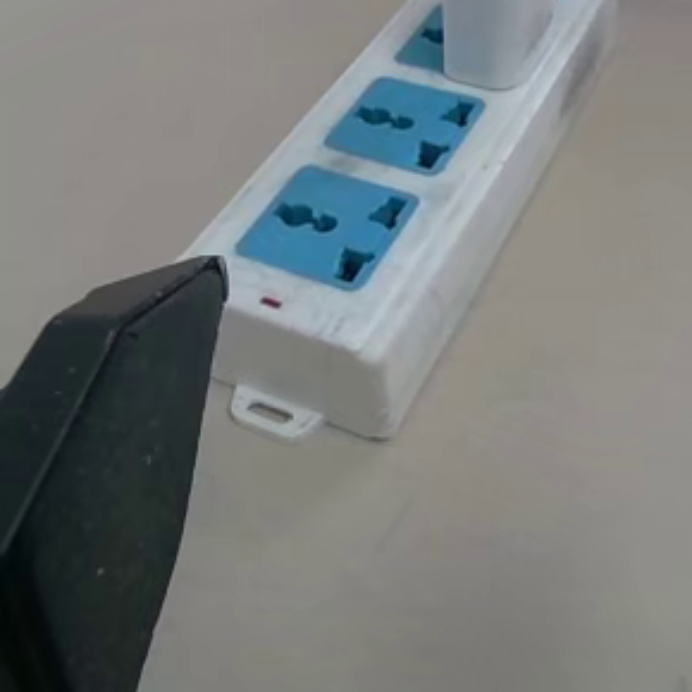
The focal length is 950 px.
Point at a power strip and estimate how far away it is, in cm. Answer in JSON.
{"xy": [361, 239], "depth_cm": 21.3}
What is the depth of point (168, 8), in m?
0.340
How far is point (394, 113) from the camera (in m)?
0.245
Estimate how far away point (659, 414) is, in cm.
21.7
